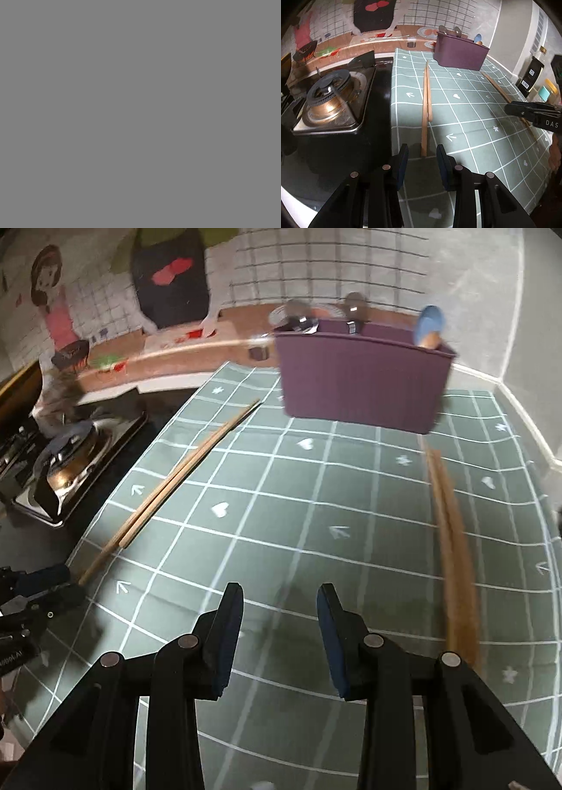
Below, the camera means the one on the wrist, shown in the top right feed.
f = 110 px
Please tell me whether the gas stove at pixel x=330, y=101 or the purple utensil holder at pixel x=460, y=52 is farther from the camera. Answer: the purple utensil holder
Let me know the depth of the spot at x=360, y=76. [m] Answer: 0.216 m
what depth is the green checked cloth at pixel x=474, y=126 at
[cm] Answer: 17.1 cm
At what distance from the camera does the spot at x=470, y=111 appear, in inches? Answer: 7.7 in
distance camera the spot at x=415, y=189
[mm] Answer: 99 mm
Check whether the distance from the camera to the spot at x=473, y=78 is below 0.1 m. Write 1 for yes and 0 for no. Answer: 0
